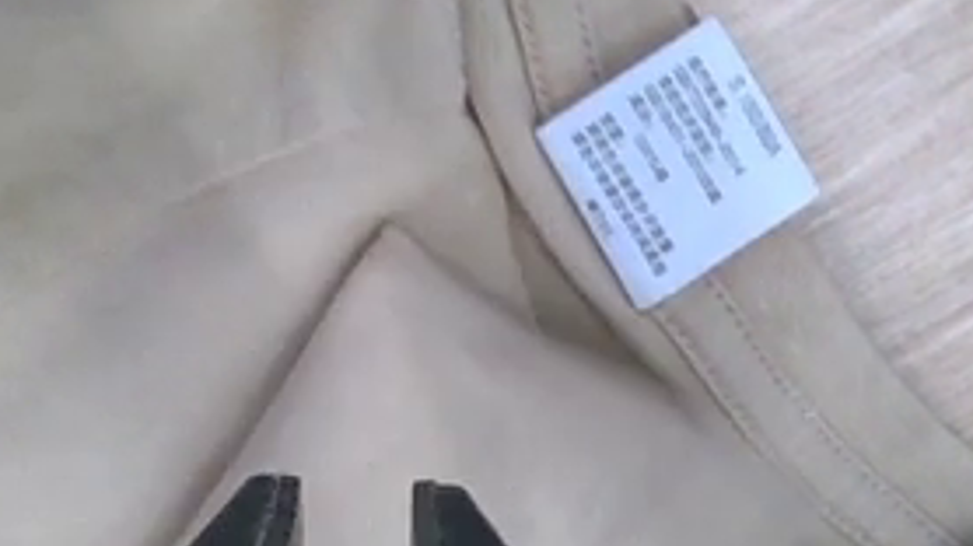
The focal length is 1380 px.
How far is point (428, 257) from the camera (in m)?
0.207
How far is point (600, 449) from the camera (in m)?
0.219
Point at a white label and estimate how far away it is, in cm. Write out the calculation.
Location: (673, 159)
Edges: (586, 220), (772, 107)
Apparent span = √((772 − 586)² + (220 − 107)²) = 218 px
Actual span ≈ 3.1 cm
Depth = focal length × actual span ÷ apparent span = 1380 × 3.1 ÷ 218 = 19.6 cm
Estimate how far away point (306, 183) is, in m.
0.204
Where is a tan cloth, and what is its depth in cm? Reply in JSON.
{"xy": [61, 166], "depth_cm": 20.5}
